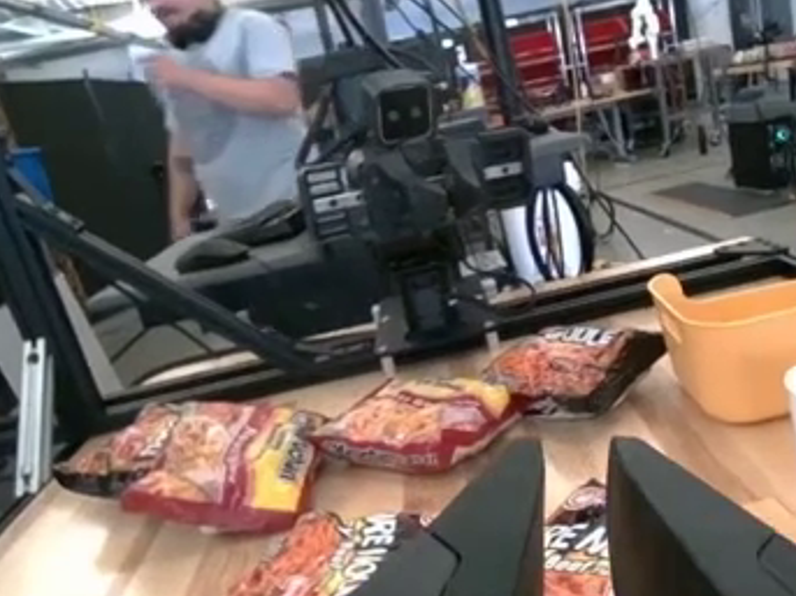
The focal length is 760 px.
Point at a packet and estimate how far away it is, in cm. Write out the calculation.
Position in the image: (572, 369)
Endpoints: (486, 373), (646, 373)
Size in pixels = 646 - 486 = 160 px
Actual size ≈ 12.6 cm
Depth = focal length · actual size / size in pixels = 760 · 12.6 / 160 = 59.9 cm
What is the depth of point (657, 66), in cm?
468.2
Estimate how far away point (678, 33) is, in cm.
462.7
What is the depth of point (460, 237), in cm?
73.9
